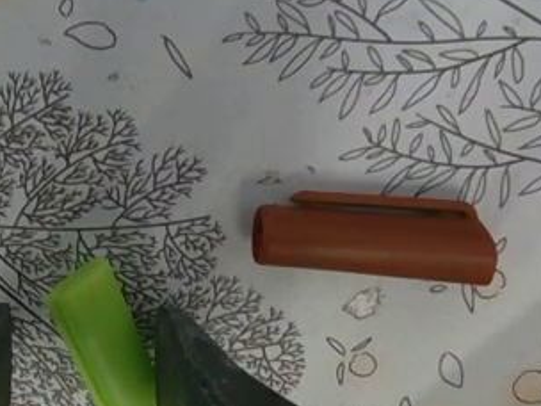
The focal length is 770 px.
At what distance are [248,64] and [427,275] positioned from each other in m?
0.05

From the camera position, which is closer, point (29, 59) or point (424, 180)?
point (29, 59)

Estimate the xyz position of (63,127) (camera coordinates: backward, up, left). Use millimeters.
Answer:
(-134, 14, 37)

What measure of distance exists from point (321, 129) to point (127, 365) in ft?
0.18

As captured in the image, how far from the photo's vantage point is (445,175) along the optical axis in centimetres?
15.2

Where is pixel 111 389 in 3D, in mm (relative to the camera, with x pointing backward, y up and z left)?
(-143, -35, 30)

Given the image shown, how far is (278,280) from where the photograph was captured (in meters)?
0.15

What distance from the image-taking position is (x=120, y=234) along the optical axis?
0.14 meters

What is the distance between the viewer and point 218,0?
0.13 meters

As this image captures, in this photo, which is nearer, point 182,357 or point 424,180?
point 182,357

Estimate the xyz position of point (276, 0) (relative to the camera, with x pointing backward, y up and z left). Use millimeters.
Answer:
(-135, 34, 0)

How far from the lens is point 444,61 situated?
14.4cm

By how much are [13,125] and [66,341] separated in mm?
41

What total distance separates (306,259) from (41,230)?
49 mm

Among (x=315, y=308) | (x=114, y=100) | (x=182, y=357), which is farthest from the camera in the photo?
(x=315, y=308)

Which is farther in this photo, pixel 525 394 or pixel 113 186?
pixel 525 394

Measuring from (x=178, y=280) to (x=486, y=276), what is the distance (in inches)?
2.15

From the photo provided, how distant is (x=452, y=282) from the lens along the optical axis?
150 mm

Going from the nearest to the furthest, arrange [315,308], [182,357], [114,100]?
[182,357] → [114,100] → [315,308]

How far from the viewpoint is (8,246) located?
0.14 metres

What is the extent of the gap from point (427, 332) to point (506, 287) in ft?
0.06

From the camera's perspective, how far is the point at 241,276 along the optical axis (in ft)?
0.49

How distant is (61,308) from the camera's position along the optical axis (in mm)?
137
